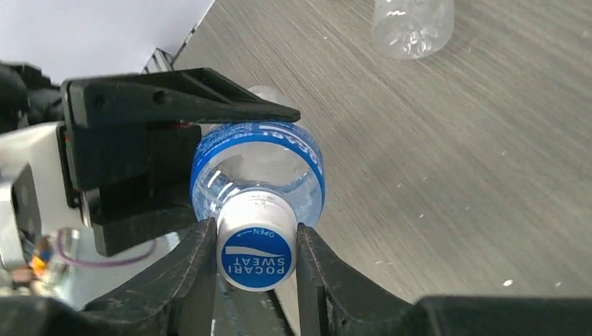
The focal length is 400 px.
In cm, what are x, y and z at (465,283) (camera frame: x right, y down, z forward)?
(12.8, 8.8, 30.6)

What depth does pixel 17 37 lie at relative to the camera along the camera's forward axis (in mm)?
615

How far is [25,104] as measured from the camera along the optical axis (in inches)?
9.56

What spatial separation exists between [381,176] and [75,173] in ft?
0.855

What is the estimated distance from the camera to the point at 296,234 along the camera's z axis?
0.440 feet

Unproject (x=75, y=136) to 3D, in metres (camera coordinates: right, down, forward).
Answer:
(-0.115, -0.016, 0.198)

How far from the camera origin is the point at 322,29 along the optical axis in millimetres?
473

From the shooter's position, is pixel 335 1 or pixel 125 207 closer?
pixel 125 207

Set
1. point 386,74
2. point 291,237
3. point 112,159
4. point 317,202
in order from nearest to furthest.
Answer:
point 291,237 → point 317,202 → point 112,159 → point 386,74

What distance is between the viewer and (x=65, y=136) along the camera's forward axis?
0.675 feet

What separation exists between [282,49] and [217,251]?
1.441 ft

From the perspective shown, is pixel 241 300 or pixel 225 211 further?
pixel 241 300

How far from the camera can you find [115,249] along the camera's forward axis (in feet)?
0.714

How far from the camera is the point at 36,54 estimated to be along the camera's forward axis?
0.646m

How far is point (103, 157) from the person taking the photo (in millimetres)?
213

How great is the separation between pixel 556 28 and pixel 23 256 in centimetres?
37.5

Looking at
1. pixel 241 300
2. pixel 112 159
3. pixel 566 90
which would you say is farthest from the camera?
pixel 241 300

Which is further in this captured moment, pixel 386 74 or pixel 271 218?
pixel 386 74

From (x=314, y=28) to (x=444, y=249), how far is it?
0.295 meters

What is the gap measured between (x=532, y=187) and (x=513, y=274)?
64mm

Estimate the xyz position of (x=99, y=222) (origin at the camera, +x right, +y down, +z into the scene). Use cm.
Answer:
(-11.0, 3.0, 21.4)

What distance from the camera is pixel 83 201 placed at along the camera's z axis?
21.8 centimetres

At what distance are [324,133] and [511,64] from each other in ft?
0.591
